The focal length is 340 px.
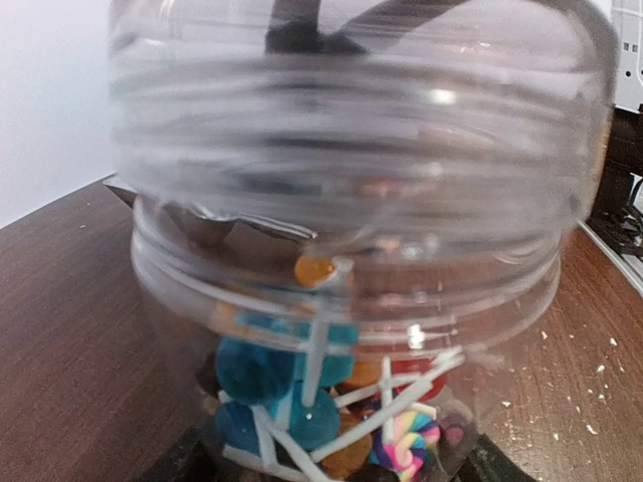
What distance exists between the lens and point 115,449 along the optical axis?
0.336 feet

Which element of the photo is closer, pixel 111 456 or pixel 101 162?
pixel 111 456

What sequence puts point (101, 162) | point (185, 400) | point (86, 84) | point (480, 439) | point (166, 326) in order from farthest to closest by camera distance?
point (101, 162) > point (86, 84) > point (166, 326) > point (185, 400) > point (480, 439)

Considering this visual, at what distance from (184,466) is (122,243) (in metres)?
0.26

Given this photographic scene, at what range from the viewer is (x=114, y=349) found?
15.3 centimetres

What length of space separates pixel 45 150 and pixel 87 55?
18.4 cm

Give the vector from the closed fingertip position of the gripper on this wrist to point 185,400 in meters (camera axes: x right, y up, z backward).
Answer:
(-0.065, -0.013, -0.038)

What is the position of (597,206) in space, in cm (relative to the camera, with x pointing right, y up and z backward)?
(32.5, 5.4, -32.0)

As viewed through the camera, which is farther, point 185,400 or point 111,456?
point 185,400

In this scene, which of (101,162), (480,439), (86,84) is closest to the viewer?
(480,439)

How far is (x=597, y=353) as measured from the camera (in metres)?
0.15

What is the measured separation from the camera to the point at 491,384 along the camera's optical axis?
139 millimetres

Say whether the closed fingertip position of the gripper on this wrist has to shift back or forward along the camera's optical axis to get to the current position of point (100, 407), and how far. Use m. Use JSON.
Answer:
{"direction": "forward", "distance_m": 0.026}

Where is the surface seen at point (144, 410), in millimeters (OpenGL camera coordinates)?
(-82, -70, -123)

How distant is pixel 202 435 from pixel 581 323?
0.22m

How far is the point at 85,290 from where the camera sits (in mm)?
199

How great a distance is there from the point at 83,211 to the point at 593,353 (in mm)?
504

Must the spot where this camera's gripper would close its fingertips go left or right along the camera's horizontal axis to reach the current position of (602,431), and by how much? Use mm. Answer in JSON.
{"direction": "right", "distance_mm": 124}

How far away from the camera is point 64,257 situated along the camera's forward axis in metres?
0.24

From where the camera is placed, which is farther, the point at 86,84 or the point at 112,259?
the point at 86,84

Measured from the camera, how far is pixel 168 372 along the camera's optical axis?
14.4 centimetres

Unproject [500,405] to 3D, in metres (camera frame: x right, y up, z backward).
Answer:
(0.077, -0.070, -0.129)

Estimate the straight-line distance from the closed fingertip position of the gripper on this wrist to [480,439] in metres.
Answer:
0.04

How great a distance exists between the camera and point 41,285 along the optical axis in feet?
0.65

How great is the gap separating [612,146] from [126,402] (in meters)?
0.46

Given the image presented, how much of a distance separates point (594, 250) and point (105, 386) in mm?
405

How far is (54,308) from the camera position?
17.7 centimetres
